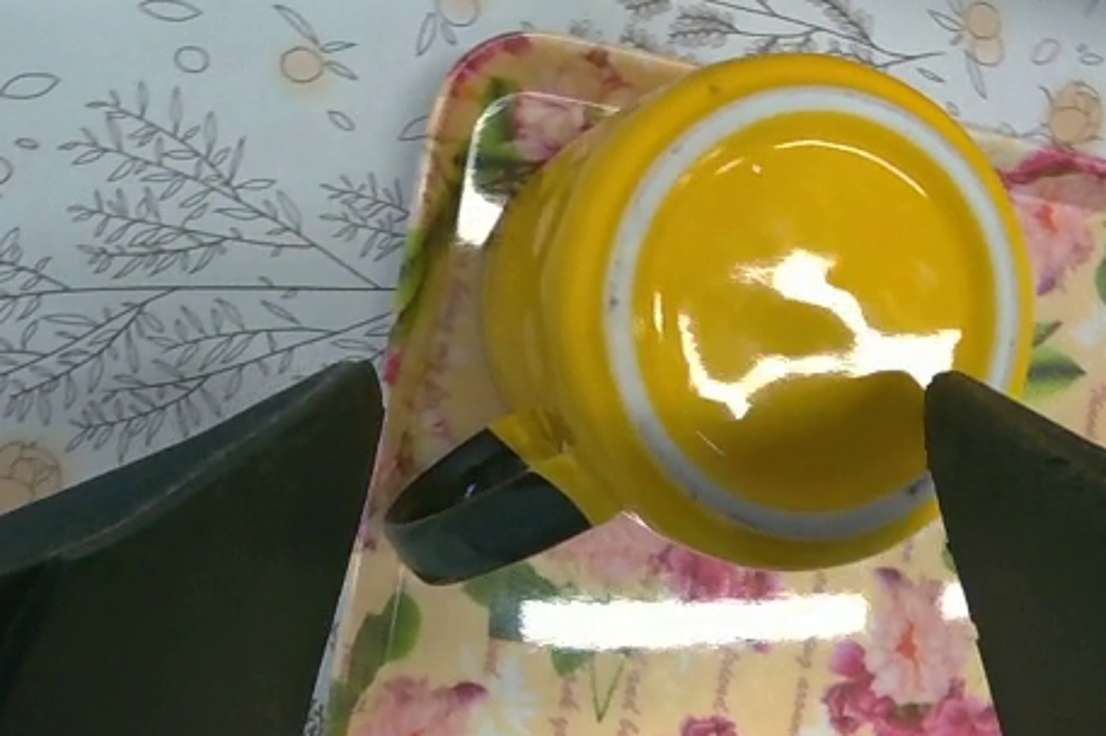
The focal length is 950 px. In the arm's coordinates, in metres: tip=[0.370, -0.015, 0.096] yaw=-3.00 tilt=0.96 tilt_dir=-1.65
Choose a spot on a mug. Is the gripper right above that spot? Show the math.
Mug: pixel (734, 279)
Where the gripper would land: (650, 389)
Error right in the image ~ 0.008 m
Error up in the image ~ 0.017 m
Image right, in the arm's axes = (cos(yaw), sin(yaw)) = (cos(-3.00), sin(-3.00)) = (-0.990, -0.141)
Image up, in the arm's axes = (-sin(yaw), cos(yaw)) = (0.141, -0.990)
Move = error right * image right + error up * image up = 0.008 * (-0.990, -0.141) + 0.017 * (0.141, -0.990) = (-0.006, -0.018) m
Target = tip + move = (0.370, -0.015) + (-0.006, -0.018) = (0.364, -0.033) m
Distance to move = sqrt((-0.006)**2 + (-0.018)**2) = 0.019 m
Lined up (within 0.02 m)? 0.019 < 0.02, so yes
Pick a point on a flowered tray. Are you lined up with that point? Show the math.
Flowered tray: pixel (625, 688)
Where the gripper would land: (650, 389)
Error right in the image ~ 0.017 m (as if seen from straight overhead; perspective puts the point's pixel left of the landing spot)
Error up in the image ~ -0.075 m
Image right, in the arm's axes = (cos(yaw), sin(yaw)) = (cos(-3.00), sin(-3.00)) = (-0.990, -0.141)
Image up, in the arm's axes = (-sin(yaw), cos(yaw)) = (0.141, -0.990)
Move = error right * image right + error up * image up = 0.017 * (-0.990, -0.141) + (-0.075) * (0.141, -0.990) = (-0.027, 0.072) m
Target = tip + move = (0.370, -0.015) + (-0.027, 0.072) = (0.343, 0.057) m
Distance to move = sqrt((-0.027)**2 + 0.072**2) = 0.077 m
Lined up (within 0.02 m)? 0.077 >= 0.02, so no
